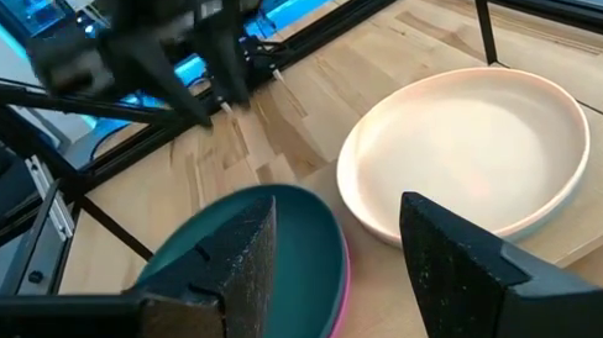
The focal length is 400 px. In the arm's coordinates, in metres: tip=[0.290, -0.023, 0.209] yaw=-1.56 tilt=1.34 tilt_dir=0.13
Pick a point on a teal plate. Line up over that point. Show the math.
Teal plate: pixel (310, 265)
Going straight down, the gripper lands: below the picture
Error right in the picture ≈ -0.085 m
Error up in the picture ≈ 0.120 m
Picture right, in the arm's axes = (cos(yaw), sin(yaw)) = (cos(-1.56), sin(-1.56)) = (0.011, -1.000)
Picture up, in the arm's axes = (-sin(yaw), cos(yaw)) = (1.000, 0.011)
Move = error right * picture right + error up * picture up = -0.085 * (0.011, -1.000) + 0.120 * (1.000, 0.011) = (0.119, 0.086) m
Goal = tip + move = (0.290, -0.023) + (0.119, 0.086) = (0.409, 0.063) m
Distance to move = sqrt(0.119^2 + 0.086^2) = 0.147 m
Lined up before the move (within 0.02 m)? 0.147 >= 0.02, so no
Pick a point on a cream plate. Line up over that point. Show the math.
Cream plate: pixel (472, 140)
Going straight down, the gripper lands: below the picture
Error right in the picture ≈ 0.067 m
Error up in the picture ≈ 0.206 m
Picture right, in the arm's axes = (cos(yaw), sin(yaw)) = (cos(-1.56), sin(-1.56)) = (0.011, -1.000)
Picture up, in the arm's axes = (-sin(yaw), cos(yaw)) = (1.000, 0.011)
Move = error right * picture right + error up * picture up = 0.067 * (0.011, -1.000) + 0.206 * (1.000, 0.011) = (0.207, -0.065) m
Goal = tip + move = (0.290, -0.023) + (0.207, -0.065) = (0.497, -0.088) m
Distance to move = sqrt(0.207^2 + (-0.065)^2) = 0.217 m
Lined up before the move (within 0.02 m)? 0.217 >= 0.02, so no
